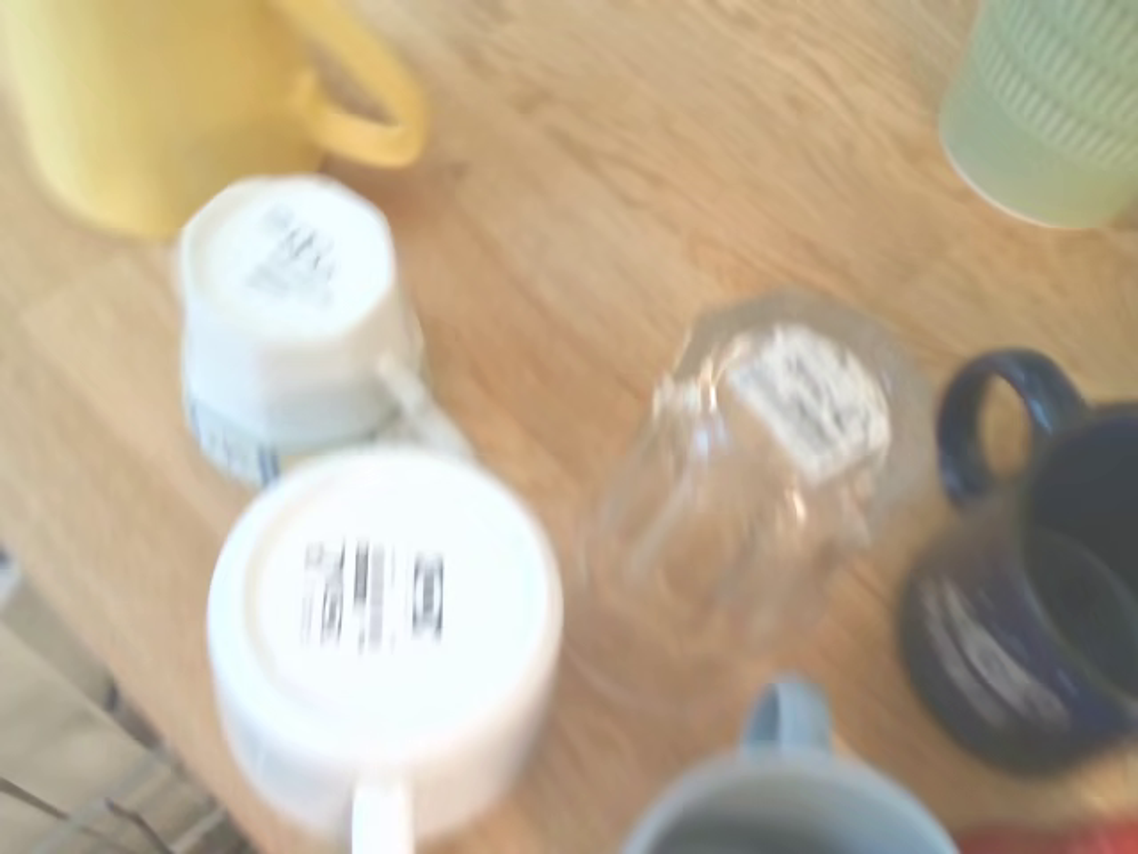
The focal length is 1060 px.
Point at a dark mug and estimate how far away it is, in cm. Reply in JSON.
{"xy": [1021, 600], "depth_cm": 29.1}
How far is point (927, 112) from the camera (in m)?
0.48
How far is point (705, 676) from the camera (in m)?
0.35
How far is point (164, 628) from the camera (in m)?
0.32
